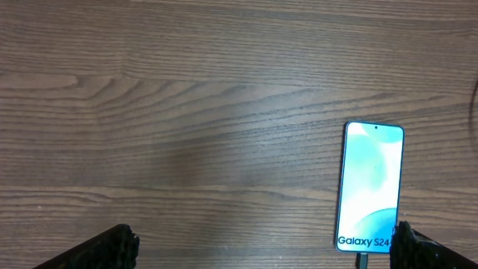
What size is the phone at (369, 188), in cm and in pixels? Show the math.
Actual span ≈ 15.8 cm
Opposite edges: (364, 252), (375, 123)
Span in pixels = √((375 - 364)² + (252 - 123)²) = 129 px
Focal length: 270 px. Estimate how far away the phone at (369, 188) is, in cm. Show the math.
Depth = focal length · actual span / span in pixels = 270 · 15.8 / 129 = 33.1 cm
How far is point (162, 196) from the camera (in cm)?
31.1
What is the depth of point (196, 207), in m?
0.315
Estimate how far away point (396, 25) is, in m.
0.345
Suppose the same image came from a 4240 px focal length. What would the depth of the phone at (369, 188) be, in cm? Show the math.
Depth = focal length · actual span / span in pixels = 4240 · 15.8 / 129 = 519.3 cm
